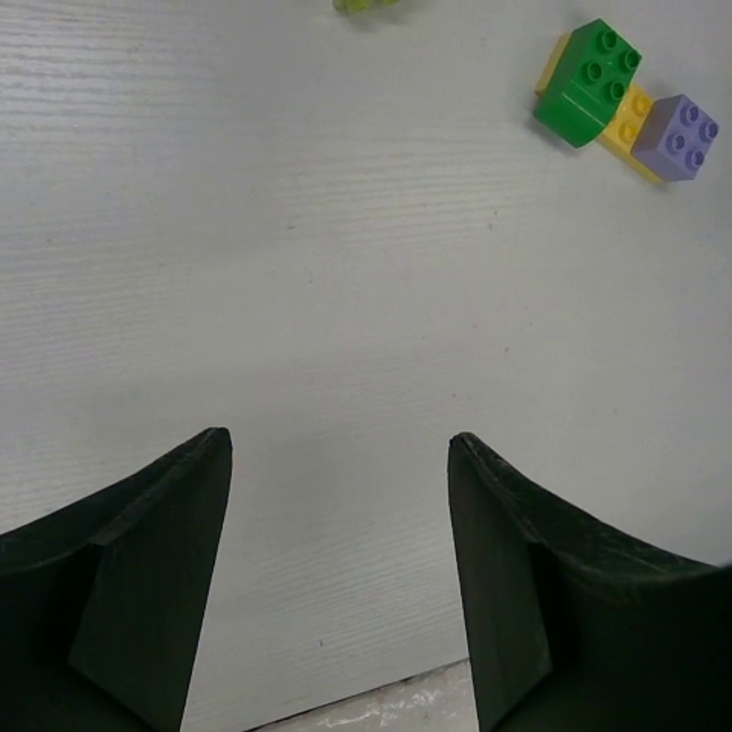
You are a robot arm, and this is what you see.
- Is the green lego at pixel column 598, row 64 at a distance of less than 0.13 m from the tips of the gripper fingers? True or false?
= False
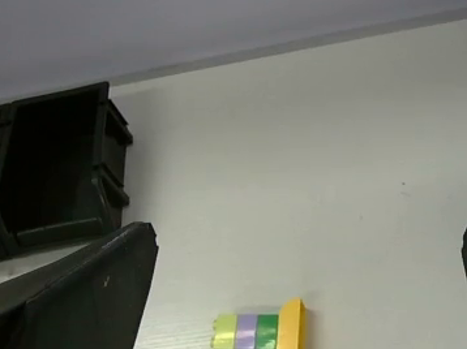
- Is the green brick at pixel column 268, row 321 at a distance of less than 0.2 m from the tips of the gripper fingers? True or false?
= False
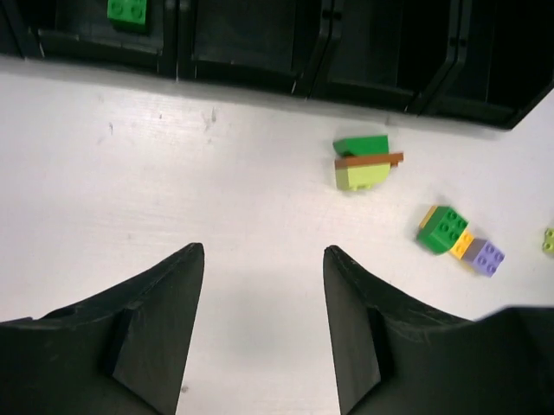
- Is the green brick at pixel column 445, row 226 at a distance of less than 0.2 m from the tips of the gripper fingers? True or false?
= False
